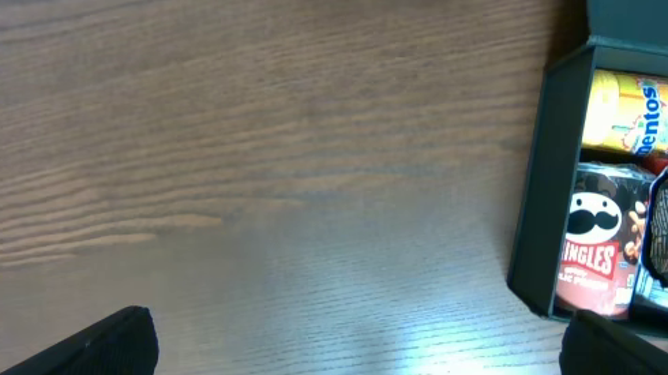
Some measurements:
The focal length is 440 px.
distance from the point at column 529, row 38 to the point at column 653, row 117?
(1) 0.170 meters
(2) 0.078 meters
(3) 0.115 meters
(3) 0.115 meters

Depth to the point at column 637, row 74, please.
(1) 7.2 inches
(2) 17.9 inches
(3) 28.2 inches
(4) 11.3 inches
(4) 11.3 inches

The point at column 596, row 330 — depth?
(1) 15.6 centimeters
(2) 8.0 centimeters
(2) 8.0 centimeters

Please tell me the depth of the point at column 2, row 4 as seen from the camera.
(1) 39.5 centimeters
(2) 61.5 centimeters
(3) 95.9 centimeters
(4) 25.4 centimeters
(1) 39.5 centimeters

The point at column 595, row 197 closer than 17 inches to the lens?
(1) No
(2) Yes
(2) Yes

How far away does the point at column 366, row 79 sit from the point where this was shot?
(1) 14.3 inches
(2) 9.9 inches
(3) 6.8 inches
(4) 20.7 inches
(1) 14.3 inches

